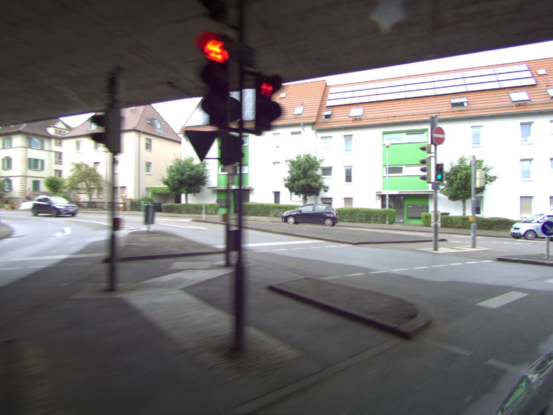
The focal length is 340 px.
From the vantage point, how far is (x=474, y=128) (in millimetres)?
28245

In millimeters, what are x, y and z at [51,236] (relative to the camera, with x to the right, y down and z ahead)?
(-8812, 1096, 13011)

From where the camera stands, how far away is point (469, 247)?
12.7m

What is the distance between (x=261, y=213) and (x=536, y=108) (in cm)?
2206

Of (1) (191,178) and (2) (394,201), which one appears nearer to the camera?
(2) (394,201)

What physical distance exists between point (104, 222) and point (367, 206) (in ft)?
62.7

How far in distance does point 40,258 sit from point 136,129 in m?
34.4

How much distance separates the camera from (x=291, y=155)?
32.8 metres

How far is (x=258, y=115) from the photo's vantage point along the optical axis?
3415 millimetres

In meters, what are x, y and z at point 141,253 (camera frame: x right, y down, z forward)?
(-3.34, 1.09, 8.31)

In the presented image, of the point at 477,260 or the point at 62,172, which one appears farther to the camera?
the point at 62,172

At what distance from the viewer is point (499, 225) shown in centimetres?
2590

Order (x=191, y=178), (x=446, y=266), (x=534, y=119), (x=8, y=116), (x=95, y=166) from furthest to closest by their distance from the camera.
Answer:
(x=95, y=166), (x=191, y=178), (x=534, y=119), (x=8, y=116), (x=446, y=266)

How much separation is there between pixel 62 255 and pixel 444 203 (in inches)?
1097

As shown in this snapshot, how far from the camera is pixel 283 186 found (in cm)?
3315

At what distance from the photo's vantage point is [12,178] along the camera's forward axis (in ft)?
154

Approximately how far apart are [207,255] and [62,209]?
22734 mm

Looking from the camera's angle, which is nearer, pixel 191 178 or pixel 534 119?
pixel 534 119

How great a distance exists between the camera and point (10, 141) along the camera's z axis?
47.1m

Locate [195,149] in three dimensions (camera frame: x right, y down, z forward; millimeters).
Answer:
(-1828, -1261, 7623)

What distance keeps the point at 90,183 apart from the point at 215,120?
3964 centimetres

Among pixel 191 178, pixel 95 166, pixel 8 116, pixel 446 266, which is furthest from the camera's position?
pixel 95 166

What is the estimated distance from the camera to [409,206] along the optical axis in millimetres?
29359
